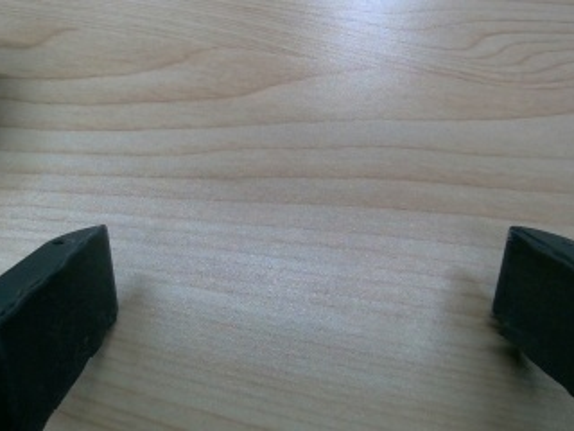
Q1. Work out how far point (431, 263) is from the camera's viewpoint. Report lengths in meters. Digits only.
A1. 0.104

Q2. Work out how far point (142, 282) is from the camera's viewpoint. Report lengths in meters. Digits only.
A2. 0.098

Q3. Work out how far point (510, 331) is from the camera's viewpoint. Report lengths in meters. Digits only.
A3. 0.089

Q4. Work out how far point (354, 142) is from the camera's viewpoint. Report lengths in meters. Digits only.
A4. 0.120

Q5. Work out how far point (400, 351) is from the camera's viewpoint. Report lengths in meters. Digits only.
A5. 0.094

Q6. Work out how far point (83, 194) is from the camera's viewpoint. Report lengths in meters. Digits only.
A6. 0.109

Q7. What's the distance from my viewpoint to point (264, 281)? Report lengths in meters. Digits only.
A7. 0.100

